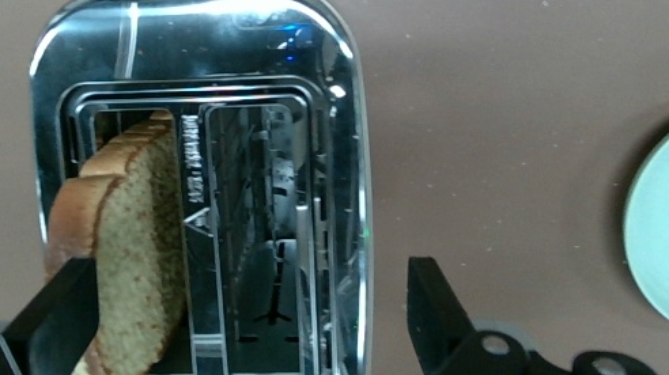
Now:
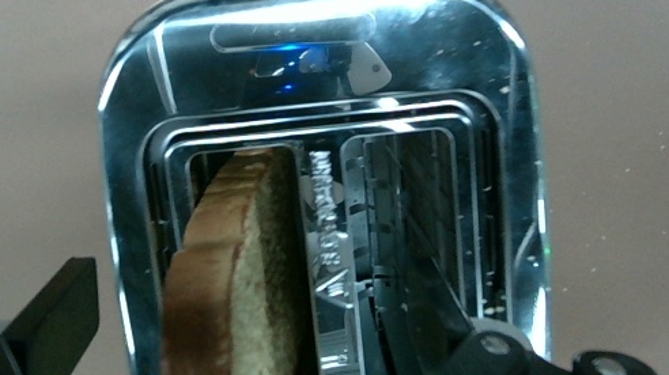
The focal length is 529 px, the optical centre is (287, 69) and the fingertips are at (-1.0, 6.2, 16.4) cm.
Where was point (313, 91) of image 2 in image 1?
[184, 70]
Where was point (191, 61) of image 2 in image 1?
[96, 41]
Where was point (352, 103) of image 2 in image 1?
[214, 81]
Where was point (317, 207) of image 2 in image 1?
[186, 157]
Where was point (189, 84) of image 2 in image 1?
[94, 59]
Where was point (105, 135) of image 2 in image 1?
[33, 93]
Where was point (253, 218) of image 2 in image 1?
[142, 163]
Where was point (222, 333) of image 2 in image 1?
[89, 234]
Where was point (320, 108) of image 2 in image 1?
[189, 82]
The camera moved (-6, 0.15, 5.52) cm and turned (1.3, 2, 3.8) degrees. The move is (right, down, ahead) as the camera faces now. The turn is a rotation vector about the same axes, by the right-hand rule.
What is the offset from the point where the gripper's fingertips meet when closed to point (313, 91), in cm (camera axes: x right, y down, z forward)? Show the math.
In image 1: (184, 70)
Lens distortion: small
Without the rotation = (184, 70) rotated by (-1.3, -2, -3.8) degrees = (165, 90)
Shift in x = 165 - 313 = -148 px
Pixels from centre = 165 - 287 = -122 px
Depth = (focal length × move right - pixels from centre × move ahead) / shift = (529 × (-6) - (-122) × 5.52) / (-148) = (-3174 - (-673.44)) / (-148) = -2500.56 / (-148) = 16.9 cm
Right of the camera = (x - centre x) × depth / focal length = (313 - 287) × 16.9 / 529 = 0.8 cm
Down from the camera = (y - centre y) × depth / focal length = (91 - 69) × 16.9 / 529 = 0.7 cm
From the fingertips = (right, down, depth) - fingertips = (0.8, 0.7, 16.9) - (-1.0, 6.2, 16.4) = (1.8, -5.5, 0.5) cm
Would the fingertips close on that exact spot? no
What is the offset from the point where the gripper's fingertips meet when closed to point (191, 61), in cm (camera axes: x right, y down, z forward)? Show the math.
In image 1: (96, 41)
Lens distortion: small
Without the rotation = (96, 41) rotated by (-1.3, -2, -3.8) degrees = (74, 66)
Shift in x = 74 - 191 = -117 px
Pixels from centre = 74 - 287 = -213 px
Depth = (focal length × move right - pixels from centre × move ahead) / shift = (529 × (-6) - (-213) × 5.52) / (-117) = (-3174 - (-1175.76)) / (-117) = -1998.24 / (-117) = 17.1 cm
Right of the camera = (x - centre x) × depth / focal length = (191 - 287) × 17.1 / 529 = -3.1 cm
Down from the camera = (y - centre y) × depth / focal length = (61 - 69) × 17.1 / 529 = -0.3 cm
From the fingertips = (right, down, depth) - fingertips = (-3.1, -0.3, 17.1) - (-1.0, 6.2, 16.4) = (-2.1, -6.5, 0.7) cm
Would the fingertips close on that exact spot? no
